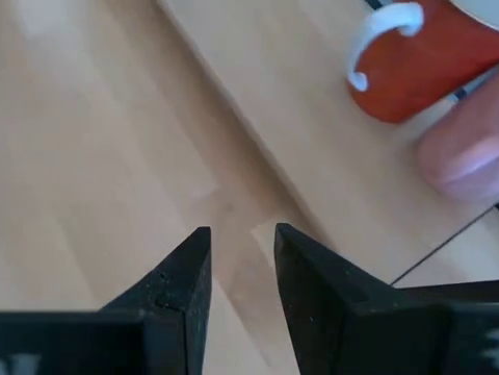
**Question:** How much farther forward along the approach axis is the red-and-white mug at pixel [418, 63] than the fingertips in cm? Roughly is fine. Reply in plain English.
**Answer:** Along the gripper's pointing direction, the red-and-white mug at pixel [418, 63] lies ahead of the fingertips by 16 centimetres.

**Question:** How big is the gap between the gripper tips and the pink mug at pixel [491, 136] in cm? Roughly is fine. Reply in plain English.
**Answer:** Right now, the pink mug at pixel [491, 136] is 21 centimetres from the gripper tips.

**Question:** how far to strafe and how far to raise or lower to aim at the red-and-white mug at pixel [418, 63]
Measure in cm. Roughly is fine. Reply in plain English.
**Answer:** The alignment correction needed for the red-and-white mug at pixel [418, 63] in the gripper's own frame is 14 centimetres to the right and 6 centimetres up.

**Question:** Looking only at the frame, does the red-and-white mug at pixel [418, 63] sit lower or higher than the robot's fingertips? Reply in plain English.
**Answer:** In the frame, the red-and-white mug at pixel [418, 63] appears higher than the robot's fingertips.

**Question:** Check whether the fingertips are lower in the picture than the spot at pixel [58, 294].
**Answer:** No.

